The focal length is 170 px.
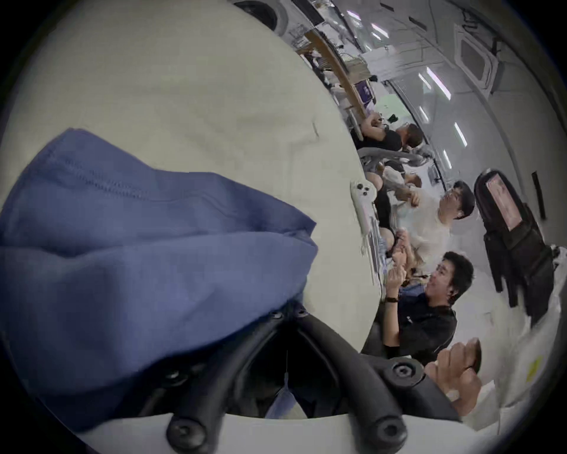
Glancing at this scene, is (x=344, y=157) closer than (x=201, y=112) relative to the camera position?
No

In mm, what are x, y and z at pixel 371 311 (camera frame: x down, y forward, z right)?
(211, 351, 218)

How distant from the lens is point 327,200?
0.236 metres

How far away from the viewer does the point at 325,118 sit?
1.266ft

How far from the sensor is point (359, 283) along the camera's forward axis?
295 mm

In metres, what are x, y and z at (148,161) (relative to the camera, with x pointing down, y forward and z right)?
(-0.033, 0.061, -0.067)

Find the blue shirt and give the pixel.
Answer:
(138, 262)

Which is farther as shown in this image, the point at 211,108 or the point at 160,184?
the point at 211,108

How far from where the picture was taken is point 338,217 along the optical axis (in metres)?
0.259

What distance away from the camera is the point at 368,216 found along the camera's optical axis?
0.375 metres

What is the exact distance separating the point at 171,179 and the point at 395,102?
578.9cm

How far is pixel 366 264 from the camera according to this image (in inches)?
14.16

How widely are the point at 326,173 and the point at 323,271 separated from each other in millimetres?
159

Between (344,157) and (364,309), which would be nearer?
(364,309)

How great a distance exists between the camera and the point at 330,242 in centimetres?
21.5

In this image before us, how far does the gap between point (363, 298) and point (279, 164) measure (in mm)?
310

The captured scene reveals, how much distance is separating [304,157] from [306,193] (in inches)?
2.14

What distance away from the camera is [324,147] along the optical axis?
0.950 feet
